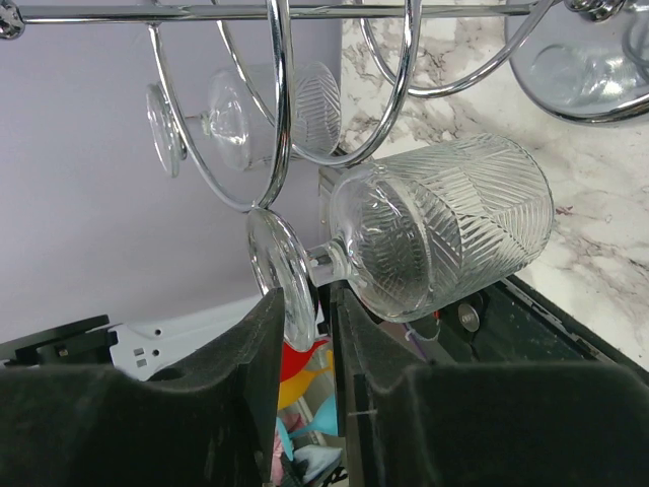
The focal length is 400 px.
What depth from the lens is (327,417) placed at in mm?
710

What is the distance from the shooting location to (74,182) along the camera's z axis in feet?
1.72

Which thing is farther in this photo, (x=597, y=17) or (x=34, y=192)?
(x=34, y=192)

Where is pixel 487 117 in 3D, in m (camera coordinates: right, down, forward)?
(0.137, -0.111, 0.339)

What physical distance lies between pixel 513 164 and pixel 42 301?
2.192ft

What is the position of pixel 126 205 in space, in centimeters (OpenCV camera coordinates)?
(-29.1, -5.9, 57.0)

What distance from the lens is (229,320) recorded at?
1.246 ft

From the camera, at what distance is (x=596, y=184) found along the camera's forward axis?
26.9cm

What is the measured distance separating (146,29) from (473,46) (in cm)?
38.0

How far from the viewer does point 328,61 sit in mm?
585

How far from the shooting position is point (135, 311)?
0.67m

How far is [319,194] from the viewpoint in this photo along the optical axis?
717 mm

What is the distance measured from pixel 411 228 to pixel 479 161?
0.162 ft

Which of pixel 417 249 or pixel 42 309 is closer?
pixel 417 249

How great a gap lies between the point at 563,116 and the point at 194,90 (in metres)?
0.45

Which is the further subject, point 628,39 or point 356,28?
point 356,28

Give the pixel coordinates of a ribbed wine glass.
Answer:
(446, 228)

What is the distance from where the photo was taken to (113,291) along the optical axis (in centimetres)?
63.1
